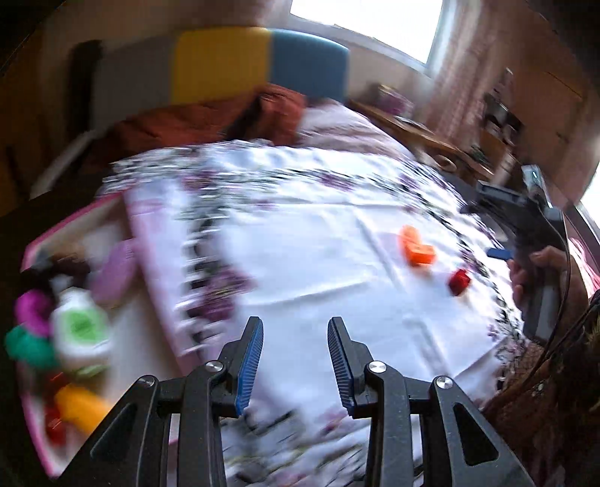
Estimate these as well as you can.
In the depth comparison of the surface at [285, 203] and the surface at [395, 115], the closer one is the surface at [285, 203].
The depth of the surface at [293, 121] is 609 mm.
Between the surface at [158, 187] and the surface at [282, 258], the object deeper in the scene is the surface at [158, 187].
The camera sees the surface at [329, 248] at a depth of 275 mm.
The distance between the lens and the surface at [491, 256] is 273 mm.
